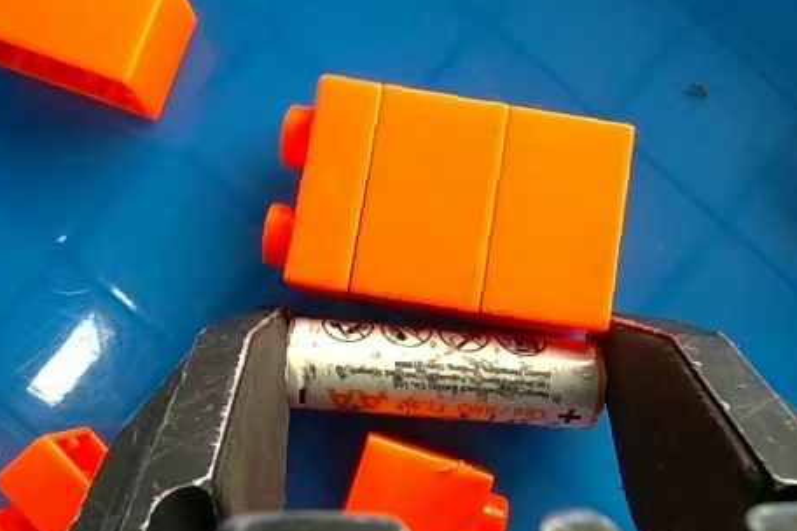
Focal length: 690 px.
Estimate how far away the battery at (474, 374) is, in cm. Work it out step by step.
True size ≈ 4.5 cm
Endpoints: (286, 361), (603, 384)
Size in pixels = √((603 − 286)² + (384 − 361)²) = 318 px
Depth = focal length × true size ÷ size in pixels = 690 × 4.5 ÷ 318 = 9.8 cm
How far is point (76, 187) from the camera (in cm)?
11.7
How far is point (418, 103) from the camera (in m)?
0.096
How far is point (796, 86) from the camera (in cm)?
12.6
